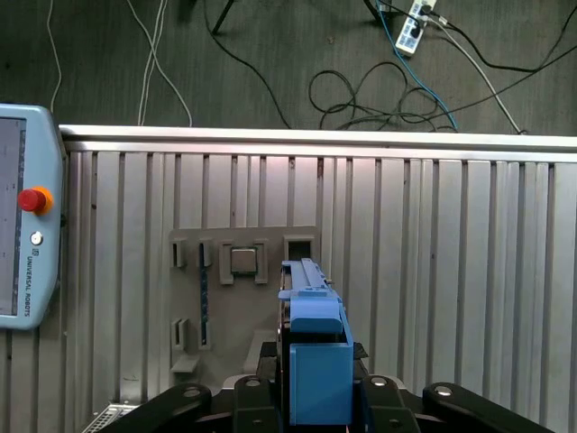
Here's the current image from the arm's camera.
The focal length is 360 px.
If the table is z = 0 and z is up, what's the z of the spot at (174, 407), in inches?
15.8 in.

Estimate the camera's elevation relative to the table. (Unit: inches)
19.7 in.

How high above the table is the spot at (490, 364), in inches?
0.0 in.

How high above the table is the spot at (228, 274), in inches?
0.7 in.

